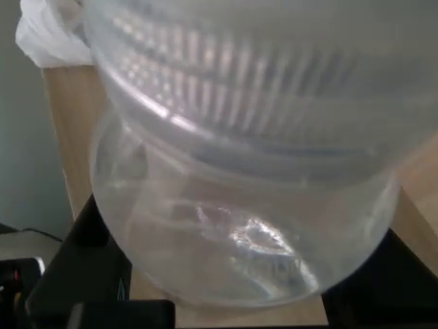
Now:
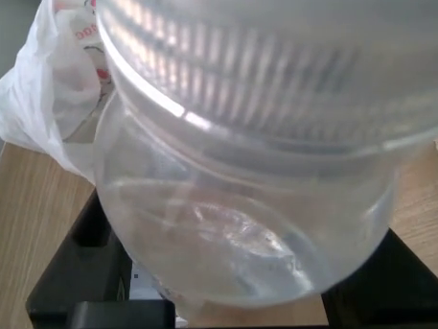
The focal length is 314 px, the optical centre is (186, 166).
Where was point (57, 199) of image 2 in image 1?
[93, 91]
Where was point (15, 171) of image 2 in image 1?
[59, 85]
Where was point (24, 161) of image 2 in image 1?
[61, 79]
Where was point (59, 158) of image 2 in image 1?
[85, 55]
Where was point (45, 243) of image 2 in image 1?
[100, 116]
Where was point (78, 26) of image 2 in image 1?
out of view
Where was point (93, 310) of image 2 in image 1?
on the gripper
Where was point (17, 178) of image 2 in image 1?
[63, 89]
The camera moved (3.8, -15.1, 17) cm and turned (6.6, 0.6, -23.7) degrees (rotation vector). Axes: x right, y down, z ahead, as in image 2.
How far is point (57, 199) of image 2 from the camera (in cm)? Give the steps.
In image 1: (93, 91)
Lens distortion: small
Corrected for the turn = (93, 91) rotated by (-6.6, -0.6, 23.7) degrees = (122, 97)
Disparity in y = 97 - 199 = -102 px
Pixels from centre = 97 - 166 = -69 px
Depth = (focal length × move down - pixels from centre × move ahead) / disparity = (314 × (-15.1) - (-69) × 17) / (-102) = (-4741.4 - (-1173)) / (-102) = -3568.4 / (-102) = 35.0 cm
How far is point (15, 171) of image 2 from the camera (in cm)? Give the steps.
In image 1: (59, 85)
Lens distortion: small
Corrected for the turn = (59, 85) rotated by (-6.6, -0.6, 23.7) degrees = (94, 78)
Disparity in y = 78 - 171 = -93 px
Pixels from centre = 78 - 166 = -88 px
Depth = (focal length × move down - pixels from centre × move ahead) / disparity = (314 × (-15.1) - (-88) × 17) / (-93) = (-4741.4 - (-1496)) / (-93) = -3245.4 / (-93) = 34.9 cm
